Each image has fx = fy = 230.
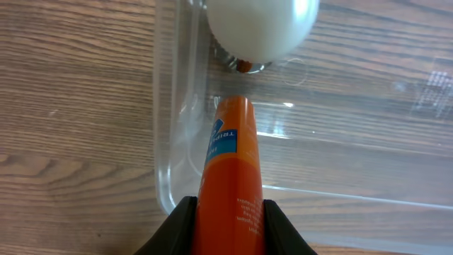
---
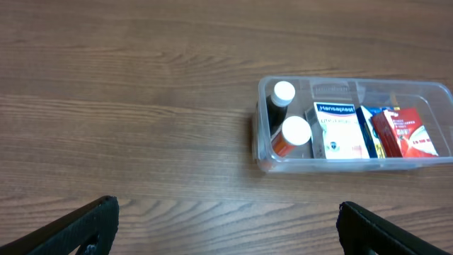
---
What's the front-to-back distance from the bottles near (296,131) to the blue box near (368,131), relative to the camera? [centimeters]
13.7
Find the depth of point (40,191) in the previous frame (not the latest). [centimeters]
22.6
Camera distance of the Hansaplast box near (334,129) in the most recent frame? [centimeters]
37.7
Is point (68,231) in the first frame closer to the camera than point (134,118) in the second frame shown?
yep
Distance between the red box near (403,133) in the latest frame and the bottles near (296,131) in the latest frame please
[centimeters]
22.8
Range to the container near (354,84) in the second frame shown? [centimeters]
35.7
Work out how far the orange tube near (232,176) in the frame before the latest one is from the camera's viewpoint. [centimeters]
8.9
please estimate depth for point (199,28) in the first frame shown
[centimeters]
16.5
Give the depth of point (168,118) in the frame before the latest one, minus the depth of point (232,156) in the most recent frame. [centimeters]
-19.3
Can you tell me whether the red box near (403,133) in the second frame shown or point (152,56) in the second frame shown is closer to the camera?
red box near (403,133) in the second frame shown
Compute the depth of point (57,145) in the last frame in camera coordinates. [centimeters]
36.0
